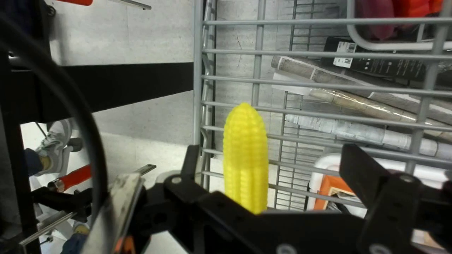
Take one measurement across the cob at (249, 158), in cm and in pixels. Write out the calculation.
True span ≈ 3.1 cm
Edges: (223, 158), (268, 158)
Span in the image = 268 − 223 = 45 px
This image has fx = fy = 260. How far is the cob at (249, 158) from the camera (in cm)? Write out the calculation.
Distance from the camera = focal length × true span / span in the image = 260 × 3.1 / 45 = 17.9 cm
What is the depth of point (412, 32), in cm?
49.7
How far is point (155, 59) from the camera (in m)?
0.997
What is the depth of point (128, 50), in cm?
103.3
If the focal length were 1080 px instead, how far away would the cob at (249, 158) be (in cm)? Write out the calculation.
Distance from the camera = focal length × true span / span in the image = 1080 × 3.1 / 45 = 74.4 cm
